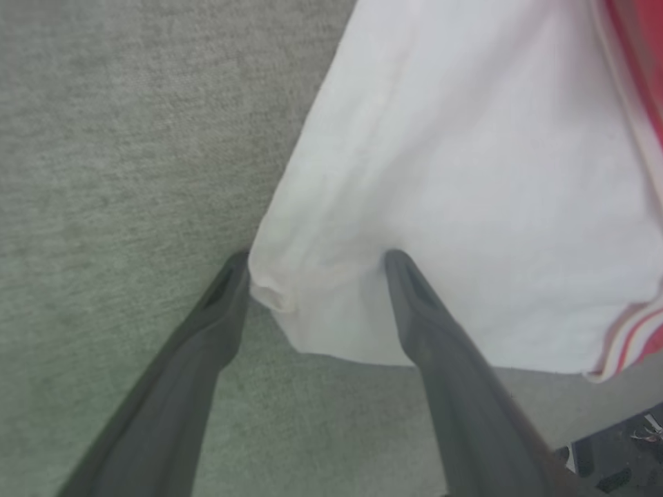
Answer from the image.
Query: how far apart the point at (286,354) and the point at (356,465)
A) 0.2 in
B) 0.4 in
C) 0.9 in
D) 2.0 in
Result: D
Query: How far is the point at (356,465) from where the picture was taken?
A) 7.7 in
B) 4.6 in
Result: B
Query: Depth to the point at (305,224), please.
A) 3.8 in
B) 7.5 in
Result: A
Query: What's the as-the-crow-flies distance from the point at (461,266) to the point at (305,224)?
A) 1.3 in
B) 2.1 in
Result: B
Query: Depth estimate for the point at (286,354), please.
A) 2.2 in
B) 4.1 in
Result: B
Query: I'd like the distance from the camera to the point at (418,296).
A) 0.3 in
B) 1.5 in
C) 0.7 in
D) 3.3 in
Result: D
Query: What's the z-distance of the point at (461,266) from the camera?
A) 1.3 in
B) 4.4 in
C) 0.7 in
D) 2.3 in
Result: B
